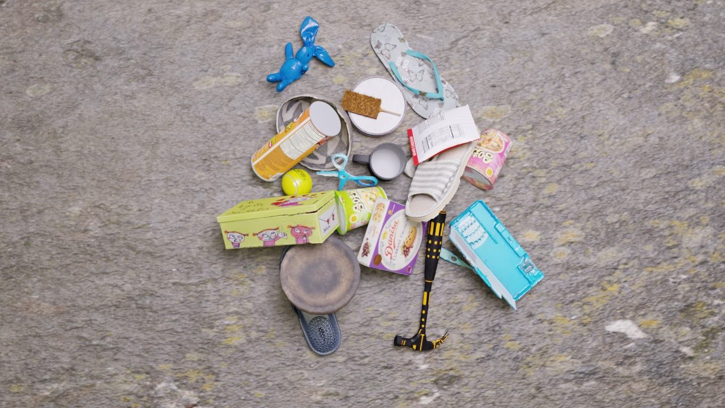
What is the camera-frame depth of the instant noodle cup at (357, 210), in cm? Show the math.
Edge pixels: (334, 198), (387, 198)
Physical size parallel to the image plane: about 11.3 cm
Size in the image = 387 - 334 = 53 px
Focal length: about 520 px
Depth = focal length * physical size / size in the image = 520 * 11.3 / 53 = 110.9 cm
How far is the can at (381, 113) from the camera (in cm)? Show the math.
Edge pixels: (342, 105), (406, 105)
Physical size parallel to the image plane: about 14.1 cm
Size in the image = 406 - 342 = 64 px
Depth = focal length * physical size / size in the image = 520 * 14.1 / 64 = 114.6 cm
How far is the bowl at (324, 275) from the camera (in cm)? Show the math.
Edge pixels: (279, 275), (360, 275)
Physical size parallel to the image plane: about 16.5 cm
Size in the image = 360 - 279 = 81 px
Depth = focal length * physical size / size in the image = 520 * 16.5 / 81 = 105.9 cm
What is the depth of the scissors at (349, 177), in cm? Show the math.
Edge pixels: (334, 154), (375, 186)
Physical size parallel to the image plane: about 11.1 cm
Size in the image = sqrt((375 - 334)^2 + (186 - 154)^2) = 52 px
Depth = focal length * physical size / size in the image = 520 * 11.1 / 52 = 111.0 cm
